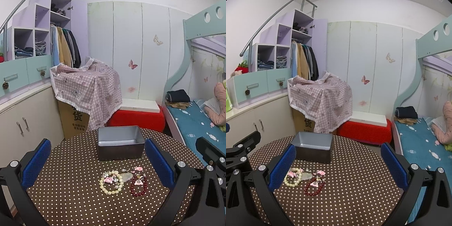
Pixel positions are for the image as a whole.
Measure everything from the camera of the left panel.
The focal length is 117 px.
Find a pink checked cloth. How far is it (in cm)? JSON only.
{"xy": [89, 87], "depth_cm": 94.8}
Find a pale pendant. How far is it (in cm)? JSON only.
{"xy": [126, 176], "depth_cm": 27.2}
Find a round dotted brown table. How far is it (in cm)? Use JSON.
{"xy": [69, 188], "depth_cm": 24.8}
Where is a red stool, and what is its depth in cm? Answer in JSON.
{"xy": [136, 118], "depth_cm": 141.3}
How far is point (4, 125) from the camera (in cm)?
57.1
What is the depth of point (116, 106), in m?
1.427
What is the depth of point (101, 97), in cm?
102.9
